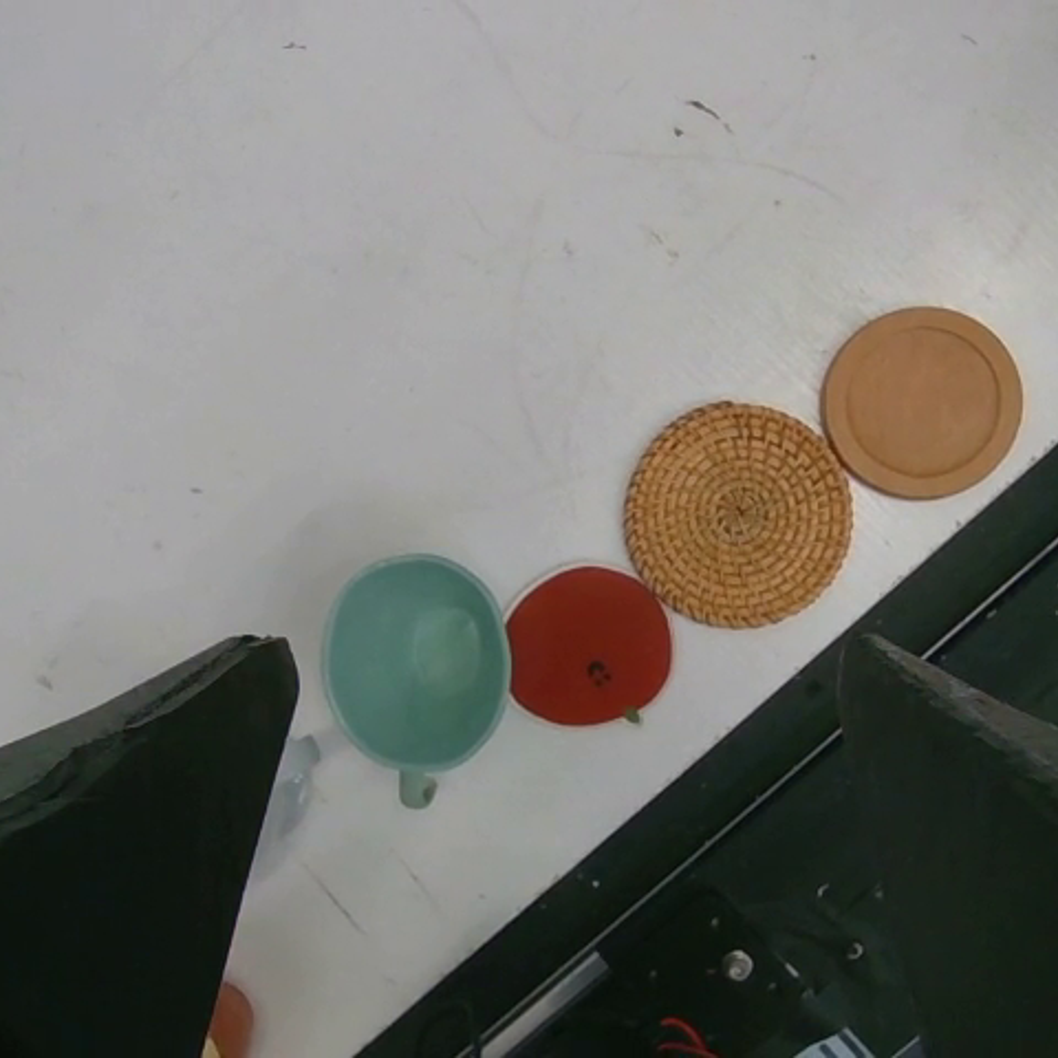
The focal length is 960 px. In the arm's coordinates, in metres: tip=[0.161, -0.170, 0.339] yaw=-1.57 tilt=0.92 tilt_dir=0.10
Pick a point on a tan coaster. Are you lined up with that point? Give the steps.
Tan coaster: pixel (739, 508)
Going straight down, the gripper lands at: (654, 605)
Offset right in the picture: about 0.041 m
Offset up in the picture: about 0.047 m
Picture right, in the arm's axes = (cos(yaw), sin(yaw)) = (cos(-1.57), sin(-1.57)) = (0.001, -1.000)
Picture up, in the arm's axes = (-sin(yaw), cos(yaw)) = (1.000, 0.001)
Move = offset right * picture right + offset up * picture up = 0.041 * (0.001, -1.000) + 0.047 * (1.000, 0.001) = (0.047, -0.041) m
Goal = tip + move = (0.161, -0.170) + (0.047, -0.041) = (0.208, -0.211) m
Length of the move = sqrt(0.047^2 + (-0.041)^2) = 0.062 m
Lined up (within 0.02 m)? 0.062 >= 0.02, so no
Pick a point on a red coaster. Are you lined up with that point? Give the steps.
Red coaster: pixel (591, 633)
Going straight down, the gripper lands at: (654, 605)
Offset right in the picture: about -0.031 m
Offset up in the picture: about -0.014 m
Picture right, in the arm's axes = (cos(yaw), sin(yaw)) = (cos(-1.57), sin(-1.57)) = (0.001, -1.000)
Picture up, in the arm's axes = (-sin(yaw), cos(yaw)) = (1.000, 0.001)
Move = offset right * picture right + offset up * picture up = -0.031 * (0.001, -1.000) + (-0.014) * (1.000, 0.001) = (-0.014, 0.031) m
Goal = tip + move = (0.161, -0.170) + (-0.014, 0.031) = (0.147, -0.139) m
Length of the move = sqrt((-0.014)^2 + 0.031^2) = 0.034 m
Lined up (within 0.02 m)? 0.034 >= 0.02, so no
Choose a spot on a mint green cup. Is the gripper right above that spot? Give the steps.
Mint green cup: pixel (415, 649)
Going straight down, the gripper lands at: (654, 605)
Offset right in the picture: about -0.119 m
Offset up in the picture: about -0.022 m
Picture right, in the arm's axes = (cos(yaw), sin(yaw)) = (cos(-1.57), sin(-1.57)) = (0.001, -1.000)
Picture up, in the arm's axes = (-sin(yaw), cos(yaw)) = (1.000, 0.001)
Move = offset right * picture right + offset up * picture up = -0.119 * (0.001, -1.000) + (-0.022) * (1.000, 0.001) = (-0.022, 0.119) m
Goal = tip + move = (0.161, -0.170) + (-0.022, 0.119) = (0.139, -0.051) m
Length of the move = sqrt((-0.022)^2 + 0.119^2) = 0.121 m
Lined up (within 0.02 m)? 0.121 >= 0.02, so no
